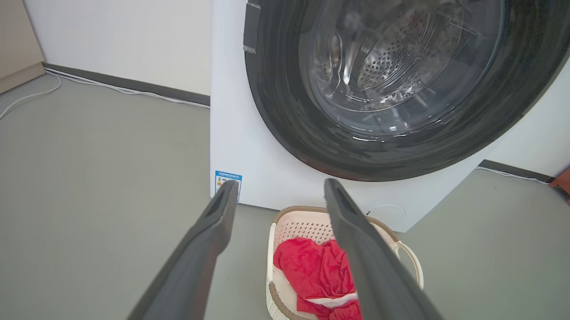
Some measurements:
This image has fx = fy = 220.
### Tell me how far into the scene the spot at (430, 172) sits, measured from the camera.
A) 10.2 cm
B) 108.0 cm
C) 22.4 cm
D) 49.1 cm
D

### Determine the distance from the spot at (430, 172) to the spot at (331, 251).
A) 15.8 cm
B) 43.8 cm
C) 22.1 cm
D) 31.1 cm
D

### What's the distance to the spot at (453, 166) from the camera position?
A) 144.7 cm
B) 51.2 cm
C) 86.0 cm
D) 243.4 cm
B

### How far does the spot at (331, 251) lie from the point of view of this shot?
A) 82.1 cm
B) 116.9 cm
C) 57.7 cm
C

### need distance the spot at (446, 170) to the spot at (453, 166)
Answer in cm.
1.8 cm

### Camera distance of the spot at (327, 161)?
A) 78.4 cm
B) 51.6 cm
B

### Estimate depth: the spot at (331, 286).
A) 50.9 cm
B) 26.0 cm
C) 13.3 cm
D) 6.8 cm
A

